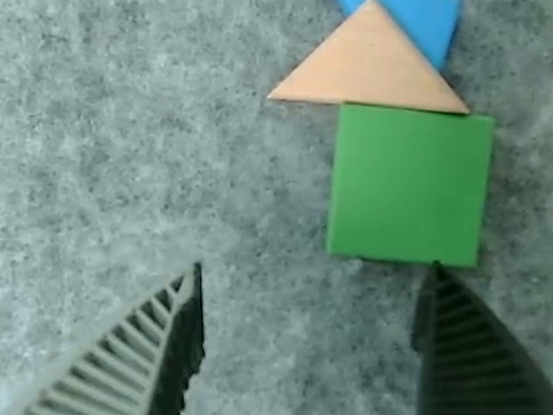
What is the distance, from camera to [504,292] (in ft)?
0.446

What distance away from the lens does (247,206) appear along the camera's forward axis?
0.141 meters

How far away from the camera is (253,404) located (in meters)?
0.138

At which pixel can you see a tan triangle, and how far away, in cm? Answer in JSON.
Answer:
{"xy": [371, 61], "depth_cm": 12.6}

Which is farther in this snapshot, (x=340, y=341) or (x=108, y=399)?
(x=340, y=341)

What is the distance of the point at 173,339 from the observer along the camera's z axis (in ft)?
0.336

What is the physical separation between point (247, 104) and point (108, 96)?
0.034 metres

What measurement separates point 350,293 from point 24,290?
0.251ft

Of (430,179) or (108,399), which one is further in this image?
(430,179)

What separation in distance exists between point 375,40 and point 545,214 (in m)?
0.055

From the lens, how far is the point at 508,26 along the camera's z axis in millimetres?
139

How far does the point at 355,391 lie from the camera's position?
0.449 feet

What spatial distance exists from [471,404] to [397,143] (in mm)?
57

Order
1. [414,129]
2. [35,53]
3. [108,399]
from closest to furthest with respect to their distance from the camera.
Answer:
[108,399] < [414,129] < [35,53]

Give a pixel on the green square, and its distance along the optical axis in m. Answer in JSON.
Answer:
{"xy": [411, 183], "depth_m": 0.127}

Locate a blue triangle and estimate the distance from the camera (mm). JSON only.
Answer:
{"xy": [404, 0], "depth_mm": 134}

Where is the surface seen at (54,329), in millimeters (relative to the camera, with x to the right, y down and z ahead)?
(-52, 29, 142)

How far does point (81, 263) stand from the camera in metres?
0.142

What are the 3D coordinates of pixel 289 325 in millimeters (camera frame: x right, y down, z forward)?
(3, 27, 139)

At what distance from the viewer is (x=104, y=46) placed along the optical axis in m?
0.145
